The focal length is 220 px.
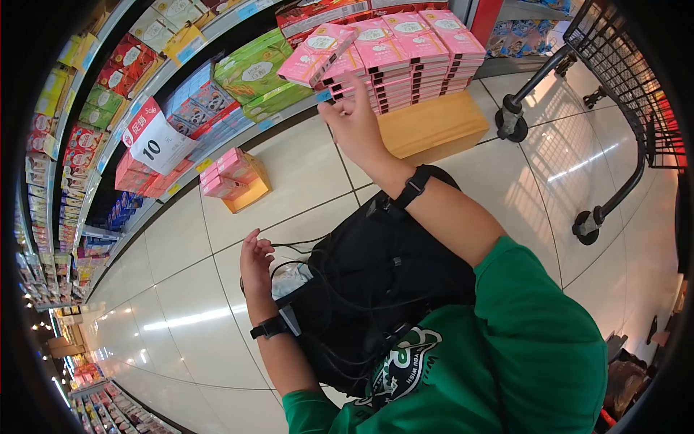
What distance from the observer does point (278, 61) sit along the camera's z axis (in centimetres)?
40.2

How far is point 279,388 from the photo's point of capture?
347 mm

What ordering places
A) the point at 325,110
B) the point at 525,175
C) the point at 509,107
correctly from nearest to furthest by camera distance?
the point at 325,110
the point at 509,107
the point at 525,175

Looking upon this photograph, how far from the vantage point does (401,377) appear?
270 mm

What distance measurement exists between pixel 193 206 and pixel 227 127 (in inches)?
26.10

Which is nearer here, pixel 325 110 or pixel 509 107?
pixel 325 110

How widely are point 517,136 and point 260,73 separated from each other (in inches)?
29.65

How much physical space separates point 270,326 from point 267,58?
1.938 feet

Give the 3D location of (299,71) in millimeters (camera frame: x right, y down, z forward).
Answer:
(-95, -267, 313)

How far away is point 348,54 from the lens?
1.059ft

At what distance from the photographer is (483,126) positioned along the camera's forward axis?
0.48m

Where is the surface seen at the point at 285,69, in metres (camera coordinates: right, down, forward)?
(-0.125, -0.283, 0.319)

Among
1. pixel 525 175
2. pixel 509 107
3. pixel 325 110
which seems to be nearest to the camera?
pixel 325 110

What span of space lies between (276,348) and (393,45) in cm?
62.3

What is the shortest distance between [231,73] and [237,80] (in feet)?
0.10

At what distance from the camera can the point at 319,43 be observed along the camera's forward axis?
0.31 meters

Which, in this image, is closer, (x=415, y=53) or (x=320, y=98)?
(x=415, y=53)

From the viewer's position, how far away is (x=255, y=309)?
398 millimetres

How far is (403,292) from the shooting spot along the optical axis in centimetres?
45.9

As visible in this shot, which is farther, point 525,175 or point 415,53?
point 525,175

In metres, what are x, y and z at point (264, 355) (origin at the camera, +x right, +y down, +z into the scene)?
(-0.183, 0.268, 0.368)

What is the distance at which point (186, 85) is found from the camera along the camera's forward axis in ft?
1.20

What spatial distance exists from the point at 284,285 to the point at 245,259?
0.20 meters
